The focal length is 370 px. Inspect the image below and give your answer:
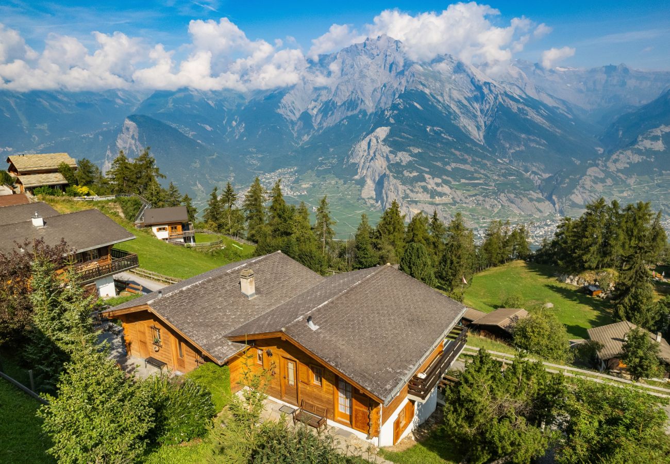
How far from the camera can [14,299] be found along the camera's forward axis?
17.2 m

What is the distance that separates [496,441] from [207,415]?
1085 centimetres

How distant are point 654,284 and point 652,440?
2725 inches

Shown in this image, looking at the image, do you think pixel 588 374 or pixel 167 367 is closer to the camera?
pixel 167 367

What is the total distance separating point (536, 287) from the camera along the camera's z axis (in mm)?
65625

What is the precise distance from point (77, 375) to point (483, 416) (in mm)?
12993

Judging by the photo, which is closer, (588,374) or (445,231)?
(588,374)

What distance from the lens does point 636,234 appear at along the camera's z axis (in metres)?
67.8

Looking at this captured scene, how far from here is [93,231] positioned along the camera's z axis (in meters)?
30.8

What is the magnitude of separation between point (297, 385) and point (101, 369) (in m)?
8.88

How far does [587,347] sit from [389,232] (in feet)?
133

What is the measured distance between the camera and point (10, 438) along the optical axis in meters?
12.3

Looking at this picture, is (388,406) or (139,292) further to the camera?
(139,292)

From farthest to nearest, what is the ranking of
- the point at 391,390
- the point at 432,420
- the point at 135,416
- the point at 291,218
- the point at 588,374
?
the point at 291,218, the point at 588,374, the point at 432,420, the point at 391,390, the point at 135,416

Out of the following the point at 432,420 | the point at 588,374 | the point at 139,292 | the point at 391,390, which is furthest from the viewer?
the point at 139,292

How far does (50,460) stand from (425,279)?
155 feet

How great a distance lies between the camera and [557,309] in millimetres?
54969

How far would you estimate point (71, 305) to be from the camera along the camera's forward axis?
1429cm

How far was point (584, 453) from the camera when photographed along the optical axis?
10.4 meters

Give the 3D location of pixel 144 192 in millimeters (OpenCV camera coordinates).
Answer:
(-38846, -8148, 74500)

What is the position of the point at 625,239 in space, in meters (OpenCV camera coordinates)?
(54.02, 1.48, 67.81)

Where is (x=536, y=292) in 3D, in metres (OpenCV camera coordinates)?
(34.91, 10.48, 63.19)

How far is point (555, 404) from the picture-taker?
42.3ft
